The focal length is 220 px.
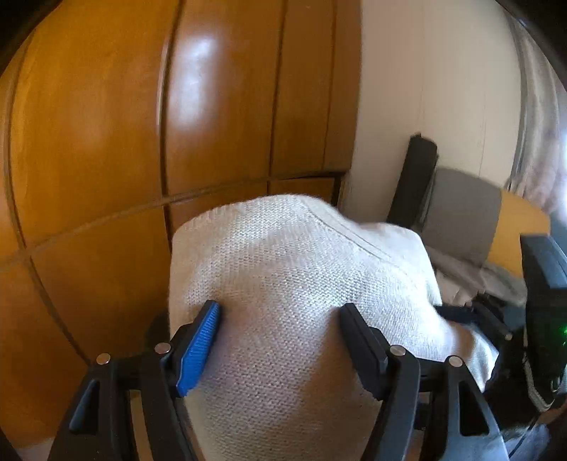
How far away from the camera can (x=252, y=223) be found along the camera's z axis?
0.165m

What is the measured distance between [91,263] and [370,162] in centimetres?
121.6

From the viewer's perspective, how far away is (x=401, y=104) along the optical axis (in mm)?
800

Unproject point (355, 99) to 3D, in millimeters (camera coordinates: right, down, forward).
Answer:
(394, -756, 885)

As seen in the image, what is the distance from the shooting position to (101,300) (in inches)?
14.81

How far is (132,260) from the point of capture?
42.2 centimetres

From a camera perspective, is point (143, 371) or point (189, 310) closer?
point (143, 371)

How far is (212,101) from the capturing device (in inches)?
15.78

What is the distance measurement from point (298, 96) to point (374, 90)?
613mm

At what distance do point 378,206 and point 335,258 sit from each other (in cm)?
105.0

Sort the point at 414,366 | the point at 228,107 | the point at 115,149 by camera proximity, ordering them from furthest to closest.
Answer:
the point at 228,107 → the point at 115,149 → the point at 414,366

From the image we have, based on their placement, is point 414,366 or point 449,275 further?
point 449,275

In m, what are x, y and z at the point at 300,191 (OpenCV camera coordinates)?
(0.074, -0.193, 0.755)

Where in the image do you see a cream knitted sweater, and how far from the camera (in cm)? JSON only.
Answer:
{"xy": [294, 284], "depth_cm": 12.9}

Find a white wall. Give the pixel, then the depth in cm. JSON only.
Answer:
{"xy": [425, 89], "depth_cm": 67.8}

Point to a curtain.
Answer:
(542,124)

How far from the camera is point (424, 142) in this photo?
772 mm

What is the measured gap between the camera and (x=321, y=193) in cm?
85.0

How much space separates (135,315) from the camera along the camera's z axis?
1.516 feet

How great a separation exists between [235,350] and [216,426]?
47 mm
